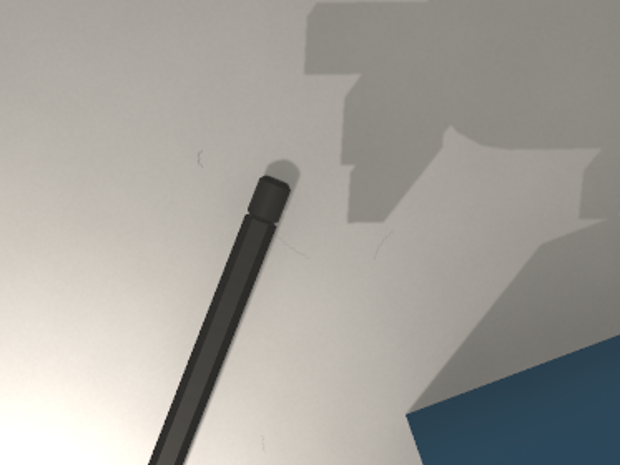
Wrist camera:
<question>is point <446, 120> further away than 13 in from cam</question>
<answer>No</answer>
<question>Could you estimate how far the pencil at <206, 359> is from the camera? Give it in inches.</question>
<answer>Roughly 8.1 in</answer>
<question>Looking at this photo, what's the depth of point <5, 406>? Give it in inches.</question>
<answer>Roughly 8.4 in</answer>
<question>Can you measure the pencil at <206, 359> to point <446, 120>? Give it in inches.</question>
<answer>Roughly 2.8 in</answer>
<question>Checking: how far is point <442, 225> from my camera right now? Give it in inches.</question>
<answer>Roughly 8.3 in</answer>
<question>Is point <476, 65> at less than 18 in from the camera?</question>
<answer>Yes</answer>
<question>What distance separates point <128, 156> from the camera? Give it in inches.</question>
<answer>Roughly 8.2 in</answer>
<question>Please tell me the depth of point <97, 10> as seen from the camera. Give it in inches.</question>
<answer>Roughly 8.1 in</answer>
